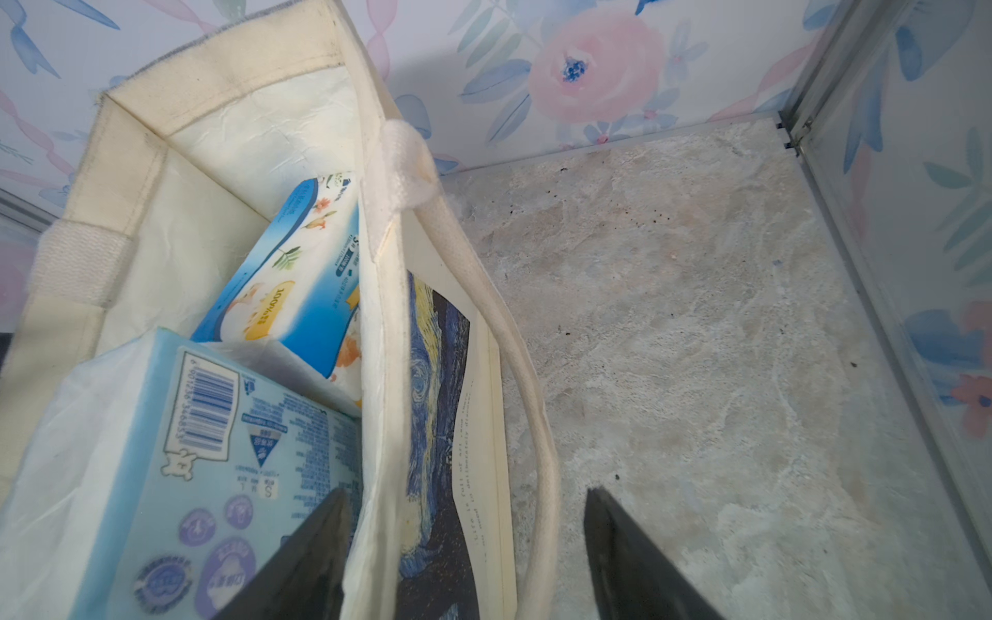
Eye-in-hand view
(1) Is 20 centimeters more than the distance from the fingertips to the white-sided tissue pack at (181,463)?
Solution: yes
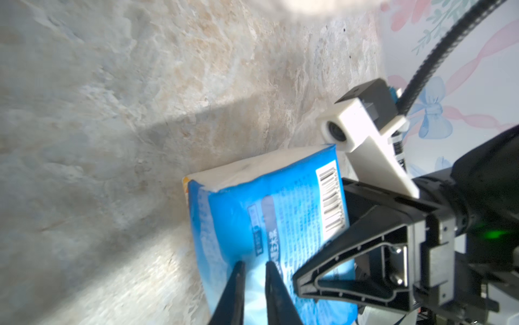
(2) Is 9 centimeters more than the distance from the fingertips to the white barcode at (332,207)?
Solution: yes
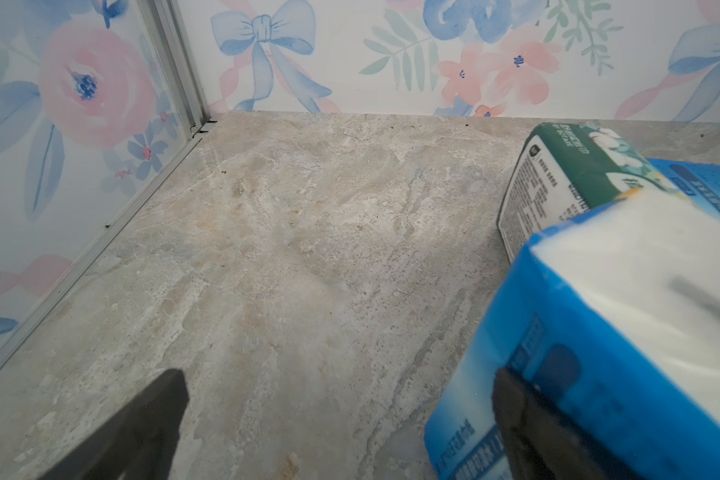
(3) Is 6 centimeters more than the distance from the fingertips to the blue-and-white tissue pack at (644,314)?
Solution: no
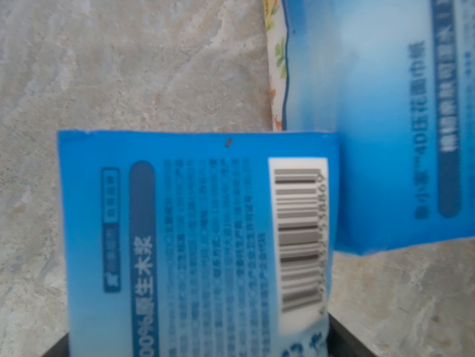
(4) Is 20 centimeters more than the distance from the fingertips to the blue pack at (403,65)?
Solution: yes
